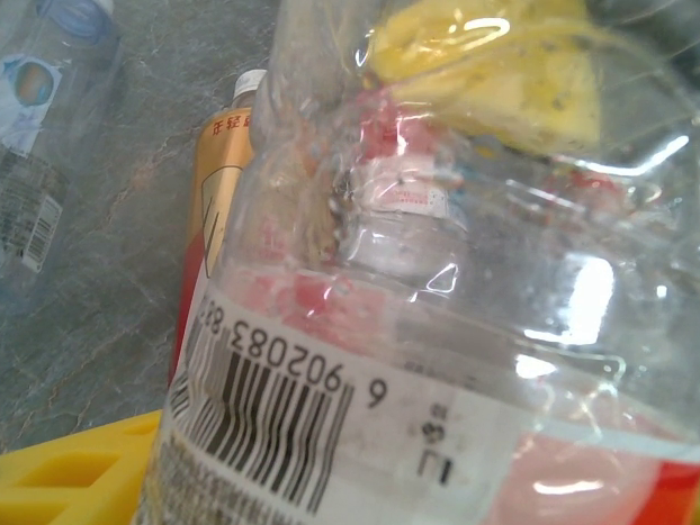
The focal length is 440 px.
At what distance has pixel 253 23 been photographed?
0.31 m

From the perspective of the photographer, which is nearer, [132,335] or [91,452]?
[91,452]

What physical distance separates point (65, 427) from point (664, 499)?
0.670ft

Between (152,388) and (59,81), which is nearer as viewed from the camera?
(152,388)

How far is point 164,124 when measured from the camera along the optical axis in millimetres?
255

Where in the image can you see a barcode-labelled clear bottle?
(438, 329)

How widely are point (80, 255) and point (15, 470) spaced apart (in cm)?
17.3

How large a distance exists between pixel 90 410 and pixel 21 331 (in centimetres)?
4.7

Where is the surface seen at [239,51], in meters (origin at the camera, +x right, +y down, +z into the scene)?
(-0.075, -0.142, 0.294)

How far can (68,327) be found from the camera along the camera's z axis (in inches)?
7.73

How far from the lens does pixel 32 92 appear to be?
9.31 inches

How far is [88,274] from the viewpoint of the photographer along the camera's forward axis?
208mm

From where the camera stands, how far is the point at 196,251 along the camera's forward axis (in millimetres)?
170

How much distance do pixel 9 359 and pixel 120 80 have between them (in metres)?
0.17

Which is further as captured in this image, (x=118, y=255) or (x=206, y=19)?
(x=206, y=19)

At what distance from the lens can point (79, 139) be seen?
23.5 cm

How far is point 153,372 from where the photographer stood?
0.653 ft

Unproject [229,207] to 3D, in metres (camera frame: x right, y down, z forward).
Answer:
(-0.048, -0.022, 0.175)
